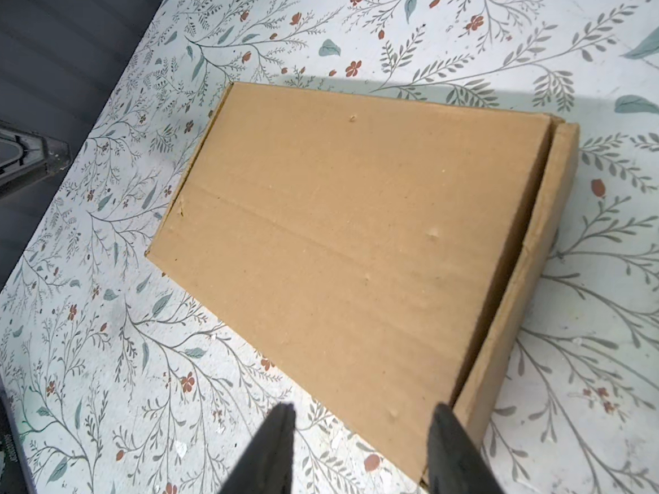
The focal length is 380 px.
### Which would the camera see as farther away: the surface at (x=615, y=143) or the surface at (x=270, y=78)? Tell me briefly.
The surface at (x=270, y=78), by depth.

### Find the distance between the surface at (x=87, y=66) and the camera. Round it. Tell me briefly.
Approximately 65 cm.

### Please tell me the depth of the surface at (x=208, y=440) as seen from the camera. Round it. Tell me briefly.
Roughly 31 cm from the viewpoint.

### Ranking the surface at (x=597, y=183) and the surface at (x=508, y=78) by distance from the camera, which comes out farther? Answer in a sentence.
The more distant is the surface at (x=508, y=78).

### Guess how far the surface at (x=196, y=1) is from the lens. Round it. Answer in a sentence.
The surface at (x=196, y=1) sits about 56 cm away.

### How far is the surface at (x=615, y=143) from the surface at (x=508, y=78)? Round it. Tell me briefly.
8 cm

